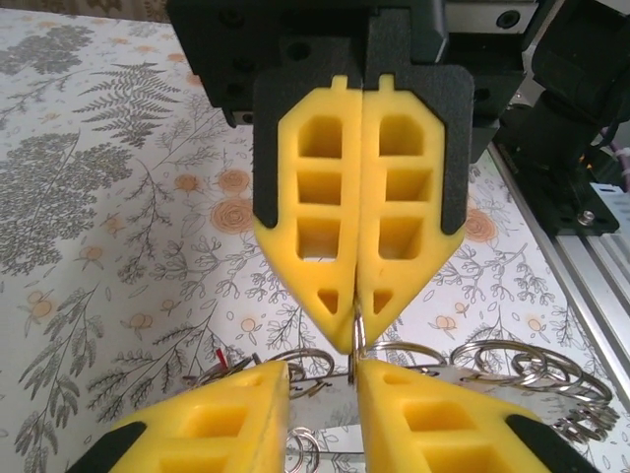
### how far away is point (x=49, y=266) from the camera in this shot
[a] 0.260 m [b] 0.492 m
a

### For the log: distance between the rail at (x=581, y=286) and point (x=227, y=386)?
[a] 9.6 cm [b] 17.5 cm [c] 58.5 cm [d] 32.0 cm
d

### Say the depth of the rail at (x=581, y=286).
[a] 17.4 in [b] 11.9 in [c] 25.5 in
b

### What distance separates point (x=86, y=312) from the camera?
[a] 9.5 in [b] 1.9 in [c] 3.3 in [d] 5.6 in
a

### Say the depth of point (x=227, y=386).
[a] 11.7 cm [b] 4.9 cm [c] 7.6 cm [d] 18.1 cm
c

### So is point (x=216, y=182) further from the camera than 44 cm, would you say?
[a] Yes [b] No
b

